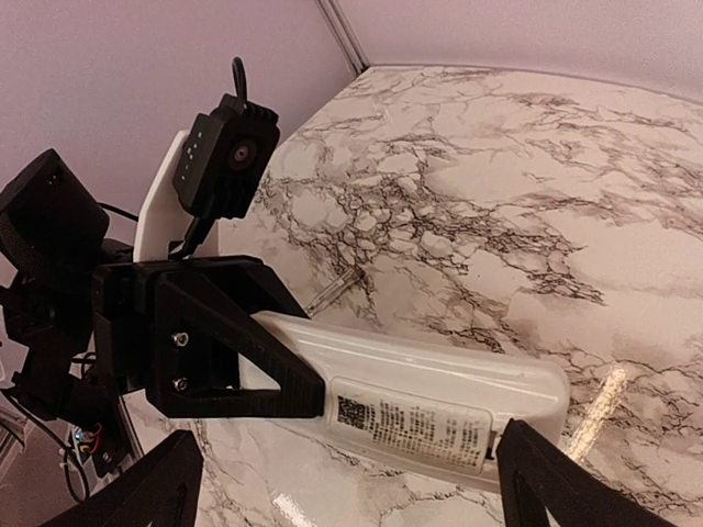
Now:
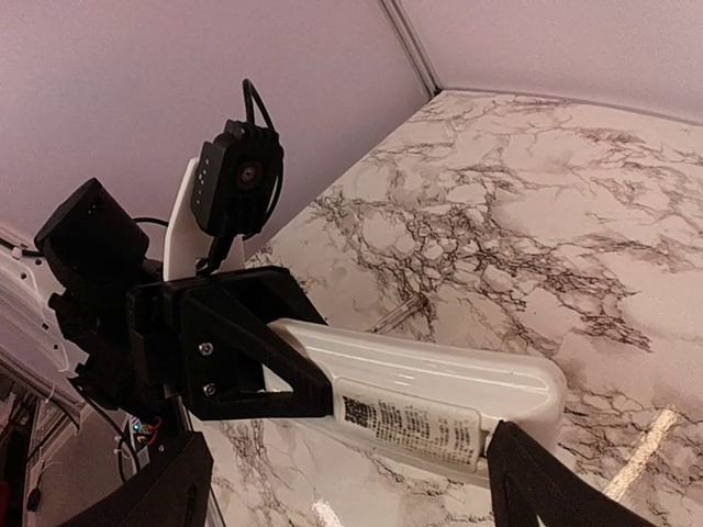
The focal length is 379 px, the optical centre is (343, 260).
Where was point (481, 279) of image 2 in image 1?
[419, 246]
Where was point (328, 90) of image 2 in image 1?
[253, 71]
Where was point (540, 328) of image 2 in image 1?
[486, 291]
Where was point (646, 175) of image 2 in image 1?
[582, 134]
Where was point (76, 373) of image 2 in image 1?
[12, 383]
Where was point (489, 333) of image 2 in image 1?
[432, 300]
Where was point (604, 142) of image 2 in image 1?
[537, 105]
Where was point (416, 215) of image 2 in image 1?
[347, 189]
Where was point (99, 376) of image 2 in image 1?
[36, 382]
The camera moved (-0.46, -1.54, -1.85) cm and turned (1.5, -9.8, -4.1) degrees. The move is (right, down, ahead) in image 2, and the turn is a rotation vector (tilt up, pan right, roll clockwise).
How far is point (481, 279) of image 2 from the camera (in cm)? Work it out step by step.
Same point in image 1: (419, 246)
Lens distortion: too large to triangulate
Depth ≈ 36.3 cm
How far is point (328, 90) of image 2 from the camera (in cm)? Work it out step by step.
Same point in image 1: (253, 71)
Lens distortion: too large to triangulate
Depth ≈ 66.9 cm
